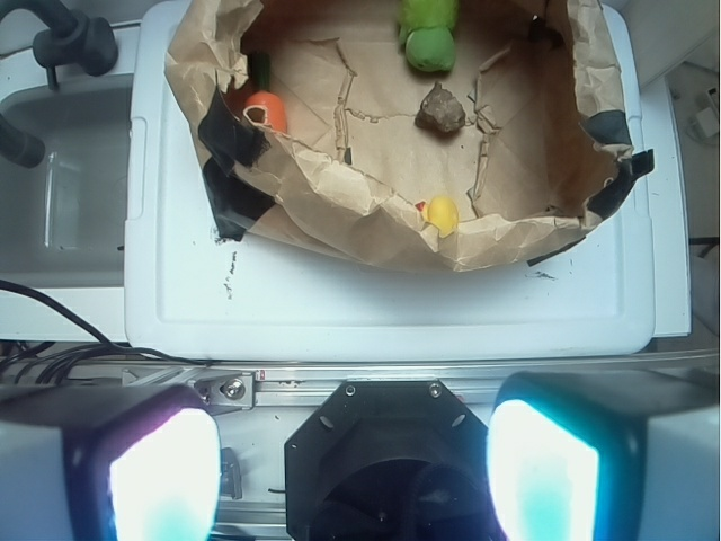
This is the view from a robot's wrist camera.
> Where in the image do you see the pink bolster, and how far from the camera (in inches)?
I can't tell, because I don't see any pink bolster.
